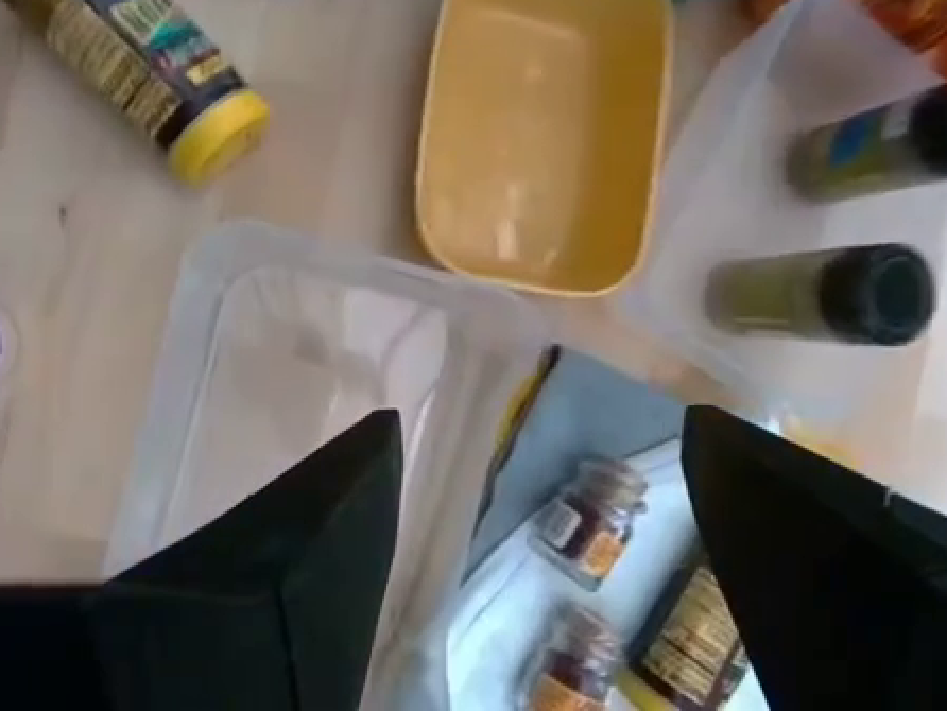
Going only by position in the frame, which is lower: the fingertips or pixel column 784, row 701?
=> pixel column 784, row 701
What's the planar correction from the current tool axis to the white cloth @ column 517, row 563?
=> right by 1.0 cm, down by 17.6 cm
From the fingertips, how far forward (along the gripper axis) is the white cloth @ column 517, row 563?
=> around 18.4 cm
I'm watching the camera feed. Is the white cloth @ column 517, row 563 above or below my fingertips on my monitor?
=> below
